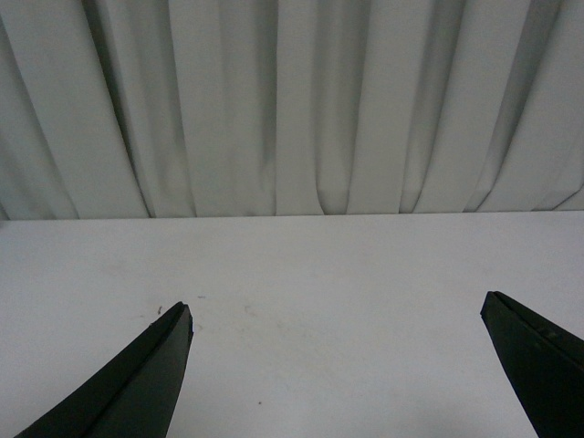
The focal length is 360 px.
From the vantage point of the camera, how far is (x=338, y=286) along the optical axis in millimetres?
504

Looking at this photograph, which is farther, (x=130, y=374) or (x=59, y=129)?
(x=59, y=129)

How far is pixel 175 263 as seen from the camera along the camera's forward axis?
0.550 m

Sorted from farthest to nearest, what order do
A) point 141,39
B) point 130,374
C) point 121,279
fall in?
point 121,279 → point 141,39 → point 130,374

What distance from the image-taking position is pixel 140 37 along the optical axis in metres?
0.444

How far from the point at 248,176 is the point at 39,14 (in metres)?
0.310

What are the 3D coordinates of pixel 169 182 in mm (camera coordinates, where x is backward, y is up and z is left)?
(-556, 63, 189)

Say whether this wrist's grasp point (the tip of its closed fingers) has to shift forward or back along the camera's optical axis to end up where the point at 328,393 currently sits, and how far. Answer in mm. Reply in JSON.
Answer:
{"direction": "forward", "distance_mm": 261}

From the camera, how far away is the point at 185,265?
0.545 metres

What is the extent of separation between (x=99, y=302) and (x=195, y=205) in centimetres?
18.9

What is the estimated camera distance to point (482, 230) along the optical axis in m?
0.637

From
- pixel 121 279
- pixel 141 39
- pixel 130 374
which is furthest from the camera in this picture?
pixel 121 279

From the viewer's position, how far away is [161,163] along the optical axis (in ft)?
1.777

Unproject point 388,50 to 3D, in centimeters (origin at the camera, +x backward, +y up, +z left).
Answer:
(-45.8, 21.9, -12.2)

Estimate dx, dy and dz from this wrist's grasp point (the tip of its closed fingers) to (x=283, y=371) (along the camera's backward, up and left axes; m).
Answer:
(-0.283, -0.135, 0.017)

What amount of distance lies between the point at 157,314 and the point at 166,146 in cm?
23.8

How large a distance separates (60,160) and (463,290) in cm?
59.6

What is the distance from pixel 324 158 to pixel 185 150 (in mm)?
203

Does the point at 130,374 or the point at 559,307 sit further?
the point at 559,307

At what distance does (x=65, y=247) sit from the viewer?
58.5cm

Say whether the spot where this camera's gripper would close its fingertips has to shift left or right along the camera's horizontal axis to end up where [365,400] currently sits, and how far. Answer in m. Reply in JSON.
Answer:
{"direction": "right", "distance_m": 0.064}

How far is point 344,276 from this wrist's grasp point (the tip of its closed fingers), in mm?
434

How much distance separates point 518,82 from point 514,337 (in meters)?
0.558

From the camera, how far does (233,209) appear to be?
57.1 centimetres

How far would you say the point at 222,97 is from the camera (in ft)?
1.565

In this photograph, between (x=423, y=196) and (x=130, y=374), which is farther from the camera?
(x=423, y=196)

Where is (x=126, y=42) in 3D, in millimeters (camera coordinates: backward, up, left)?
(-443, 223, 204)
